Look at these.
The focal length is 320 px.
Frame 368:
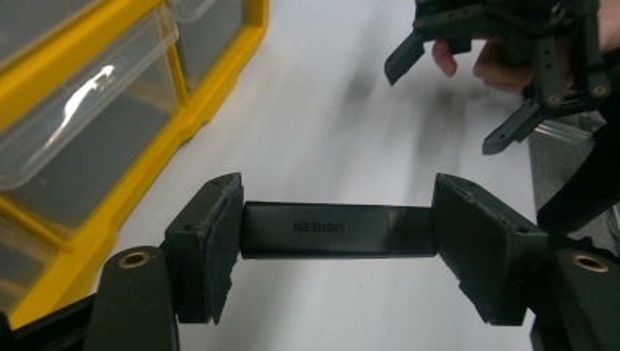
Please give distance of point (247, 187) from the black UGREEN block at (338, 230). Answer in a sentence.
The segment joining point (247, 187) and the black UGREEN block at (338, 230) has a length of 16.4 centimetres.
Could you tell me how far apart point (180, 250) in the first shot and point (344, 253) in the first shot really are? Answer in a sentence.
Point (180, 250) in the first shot and point (344, 253) in the first shot are 4.2 centimetres apart.
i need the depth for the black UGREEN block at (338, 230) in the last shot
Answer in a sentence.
The distance from the camera to the black UGREEN block at (338, 230) in the last shot comes out to 8.8 centimetres.
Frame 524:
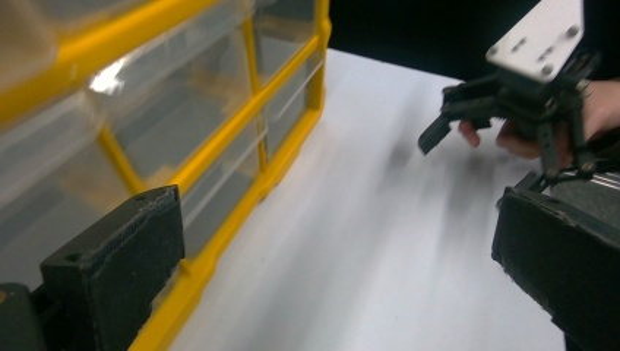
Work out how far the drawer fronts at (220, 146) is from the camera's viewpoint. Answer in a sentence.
From the viewpoint of this photo, the drawer fronts at (220, 146) are 22.6 centimetres away.
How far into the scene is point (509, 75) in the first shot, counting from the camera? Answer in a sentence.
Point (509, 75) in the first shot appears at a camera distance of 26.5 centimetres.
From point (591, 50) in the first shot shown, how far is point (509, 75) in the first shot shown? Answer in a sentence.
A straight line from point (591, 50) in the first shot shown to point (509, 75) in the first shot shown would be 7.5 centimetres long.
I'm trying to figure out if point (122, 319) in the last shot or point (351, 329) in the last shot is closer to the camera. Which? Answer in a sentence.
Of point (122, 319) in the last shot and point (351, 329) in the last shot, the one in front from the camera's view is point (122, 319) in the last shot.
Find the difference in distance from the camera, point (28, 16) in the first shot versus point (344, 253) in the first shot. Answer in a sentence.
With point (344, 253) in the first shot set to zero depth, point (28, 16) in the first shot sits at 2.8 centimetres.
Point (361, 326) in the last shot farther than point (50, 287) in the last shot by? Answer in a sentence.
The distance from the camera to point (361, 326) in the last shot exceeds that to point (50, 287) in the last shot by 20.7 centimetres.
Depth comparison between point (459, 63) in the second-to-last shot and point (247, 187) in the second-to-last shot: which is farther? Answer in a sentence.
Checking point (459, 63) in the second-to-last shot against point (247, 187) in the second-to-last shot, the farther from the camera turns out to be point (459, 63) in the second-to-last shot.
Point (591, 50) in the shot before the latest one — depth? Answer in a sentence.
The estimated depth of point (591, 50) in the shot before the latest one from the camera is 19.1 centimetres.
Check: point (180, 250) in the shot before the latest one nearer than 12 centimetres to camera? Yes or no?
Yes.
